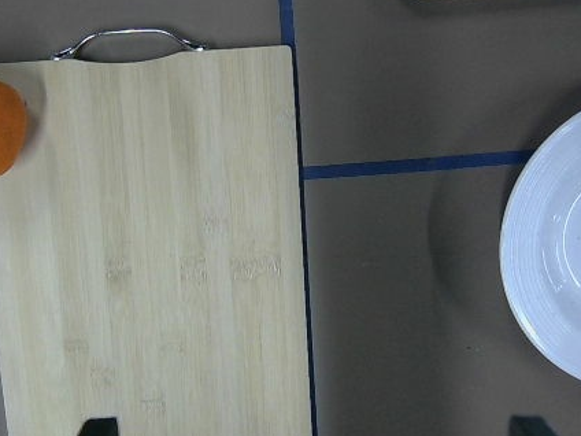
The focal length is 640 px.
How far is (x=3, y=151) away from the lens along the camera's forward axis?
0.414 metres

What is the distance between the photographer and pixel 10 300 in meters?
0.485

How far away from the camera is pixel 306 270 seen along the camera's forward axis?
0.496 metres

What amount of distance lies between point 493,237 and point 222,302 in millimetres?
214

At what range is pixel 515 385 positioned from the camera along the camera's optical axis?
0.515 meters

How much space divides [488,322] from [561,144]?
0.484 feet

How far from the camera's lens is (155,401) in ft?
1.642

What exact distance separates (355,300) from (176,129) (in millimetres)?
191

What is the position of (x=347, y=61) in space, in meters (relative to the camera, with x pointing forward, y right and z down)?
(0.471, 0.042, -0.116)

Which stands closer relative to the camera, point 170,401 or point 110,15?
point 110,15

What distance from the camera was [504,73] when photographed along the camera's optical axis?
47.5cm

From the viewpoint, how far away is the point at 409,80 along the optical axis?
0.475m

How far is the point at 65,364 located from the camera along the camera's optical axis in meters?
0.494

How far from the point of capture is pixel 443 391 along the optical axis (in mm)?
515

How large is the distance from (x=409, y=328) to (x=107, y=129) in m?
0.277

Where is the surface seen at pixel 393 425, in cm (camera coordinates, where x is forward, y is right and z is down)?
(51.9, 8.3, 16.7)

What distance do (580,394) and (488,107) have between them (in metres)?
0.239

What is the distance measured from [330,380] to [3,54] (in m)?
0.357

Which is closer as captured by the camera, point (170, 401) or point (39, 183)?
point (39, 183)

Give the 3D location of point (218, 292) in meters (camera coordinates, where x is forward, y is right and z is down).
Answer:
(0.487, -0.055, 0.057)

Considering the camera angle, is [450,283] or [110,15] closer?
[110,15]
